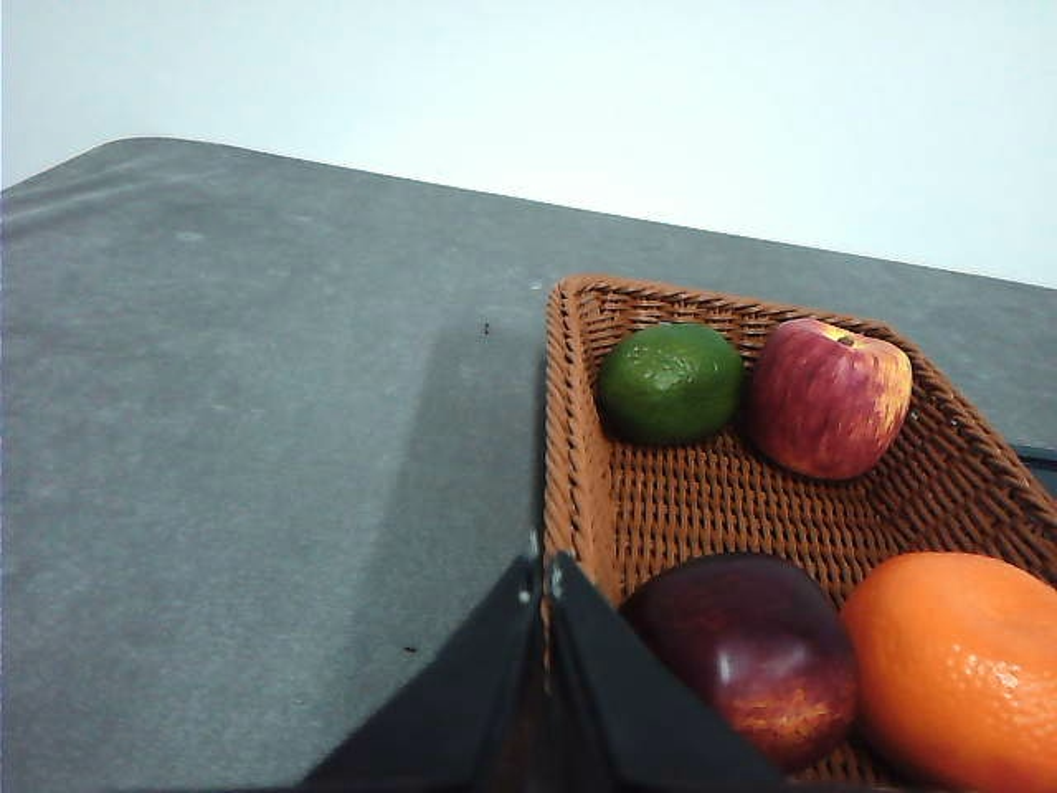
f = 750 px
Could you tell me the width of the green fruit @ column 669, row 380? Use centimeters.
roughly 6.9 cm
Of the orange @ column 952, row 631 and the red-yellow apple @ column 831, row 387, which has the smaller depth?
the orange
In the actual world, the green fruit @ column 669, row 380 is how far from the basket @ column 633, row 511? Use centimeters.
roughly 6.1 cm
